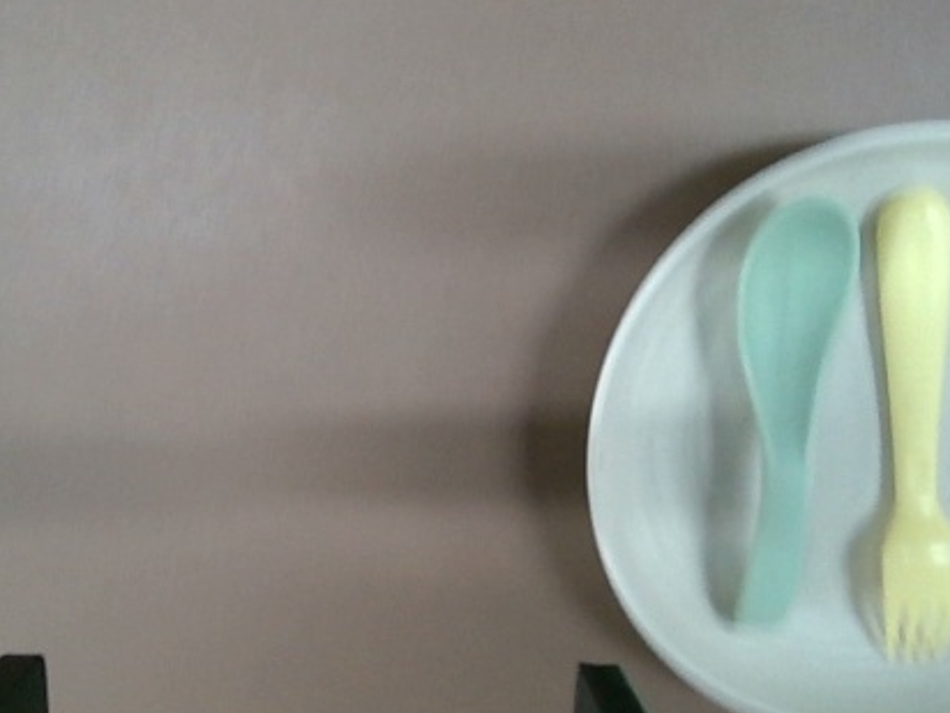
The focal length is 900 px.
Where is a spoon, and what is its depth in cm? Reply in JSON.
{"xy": [801, 266], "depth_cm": 27.9}
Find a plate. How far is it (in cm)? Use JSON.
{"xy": [672, 434], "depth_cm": 30.4}
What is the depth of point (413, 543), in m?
0.318
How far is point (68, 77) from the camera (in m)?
0.291
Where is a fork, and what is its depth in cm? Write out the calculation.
Pixel: (923, 554)
Edge pixels: (918, 187), (925, 658)
Span in the image = √((925 - 918)² + (658 - 187)²) = 471 px
Real span ≈ 16.3 cm
Distance from the camera = focal length × real span / span in the image = 900 × 16.3 / 471 = 31.1 cm
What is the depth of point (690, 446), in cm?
30.6
